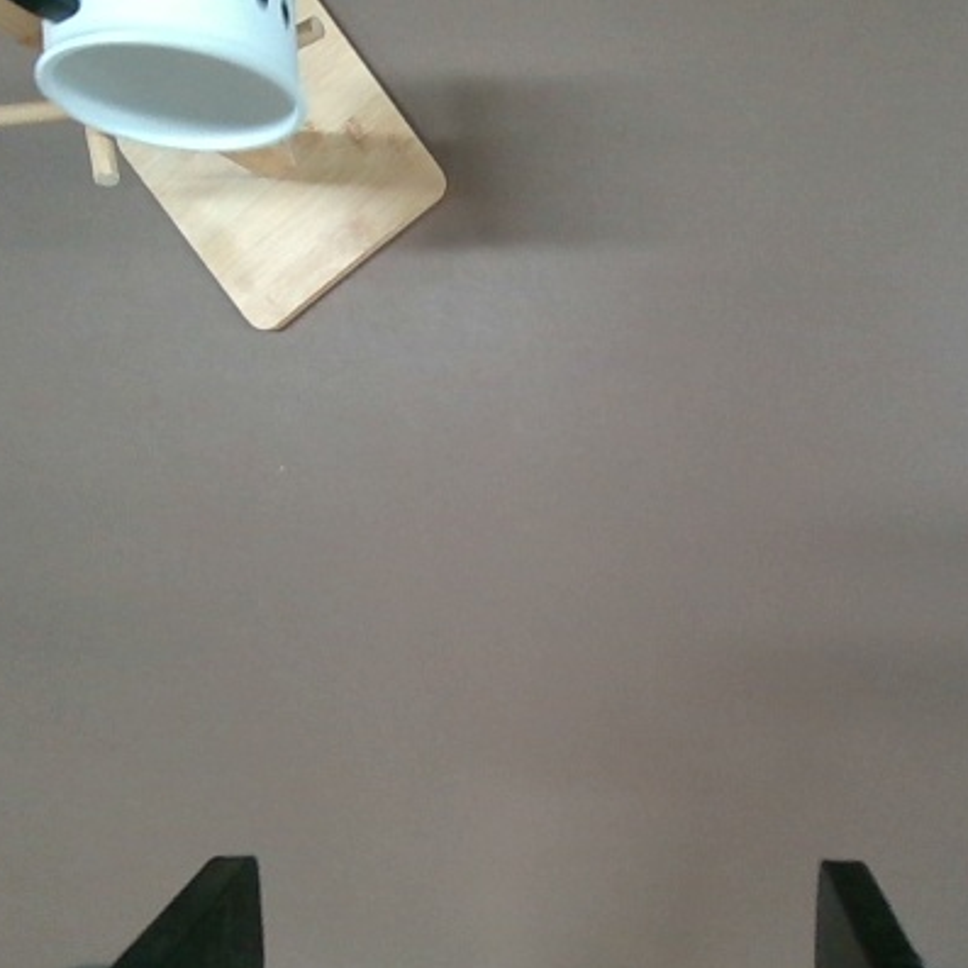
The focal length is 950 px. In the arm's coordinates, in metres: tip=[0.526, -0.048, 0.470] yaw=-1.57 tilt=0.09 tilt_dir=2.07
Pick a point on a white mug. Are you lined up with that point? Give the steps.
White mug: at (164, 49)
Going straight down, the gripper lands at: (637, 555)
Gap right in the image ≈ -0.153 m
Gap up in the image ≈ 0.219 m
Image right, in the arm's axes = (cos(yaw), sin(yaw)) = (cos(-1.57), sin(-1.57)) = (0.001, -1.000)
Image up, in the arm's axes = (-sin(yaw), cos(yaw)) = (1.000, 0.001)
Move = gap right * image right + gap up * image up = -0.153 * (0.001, -1.000) + 0.219 * (1.000, 0.001) = (0.219, 0.153) m
New position = tip + move = (0.526, -0.048) + (0.219, 0.153) = (0.745, 0.105) m
Length of the move = sqrt(0.219^2 + 0.153^2) = 0.267 m
Lined up (within 0.02 m)? 0.267 >= 0.02, so no
